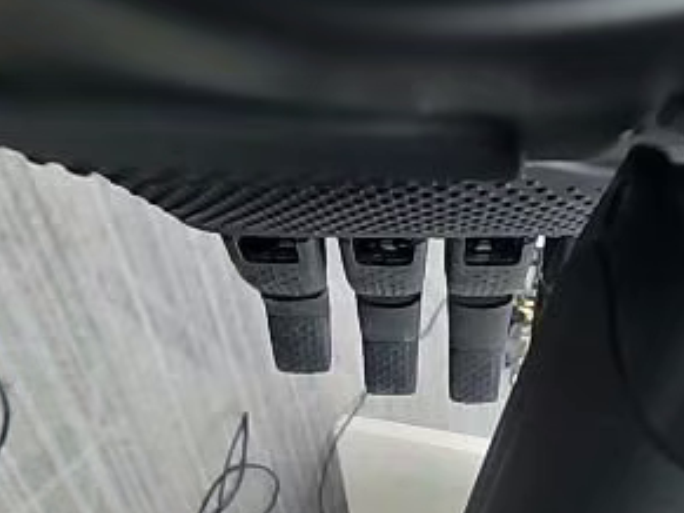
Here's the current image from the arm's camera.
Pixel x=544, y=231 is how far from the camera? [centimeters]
10.9

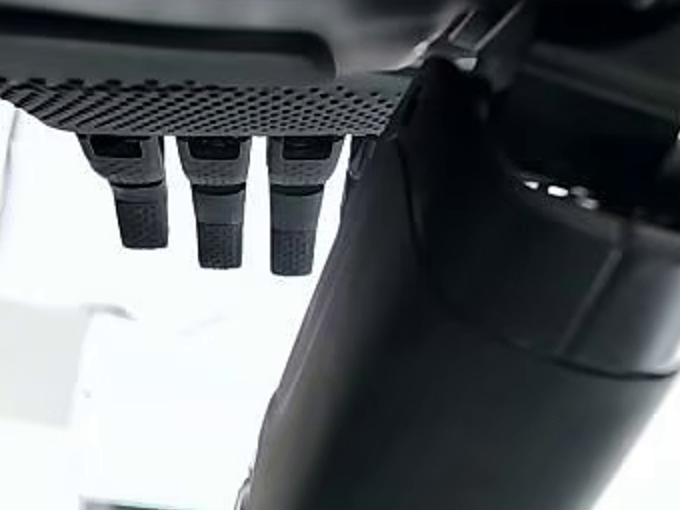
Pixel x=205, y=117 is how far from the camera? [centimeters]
9.3

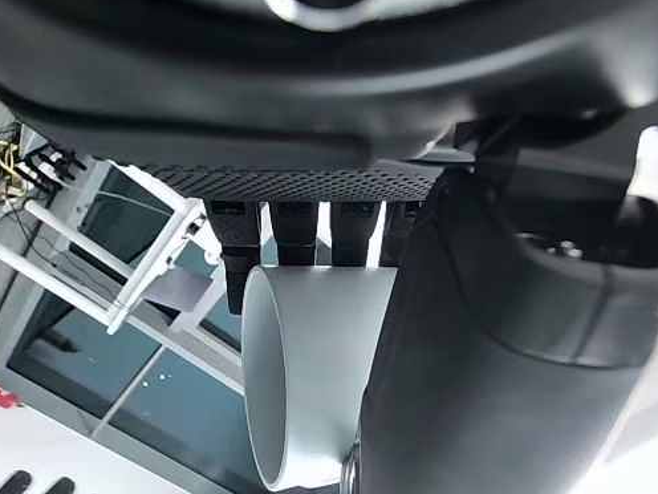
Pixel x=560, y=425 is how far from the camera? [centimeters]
5.8

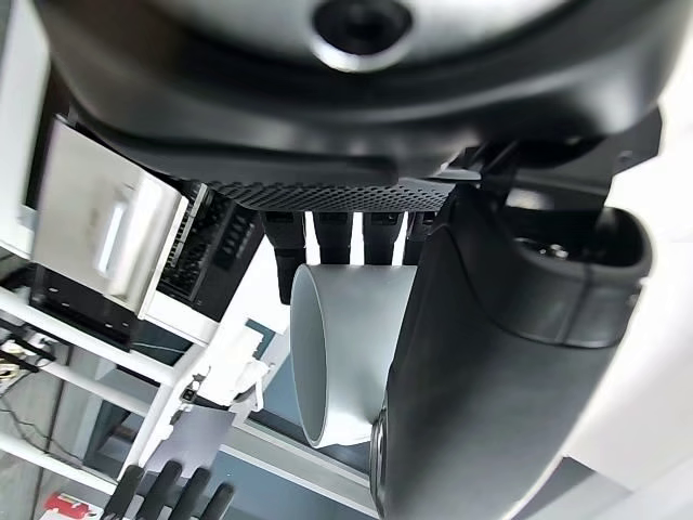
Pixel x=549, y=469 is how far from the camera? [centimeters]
7.2

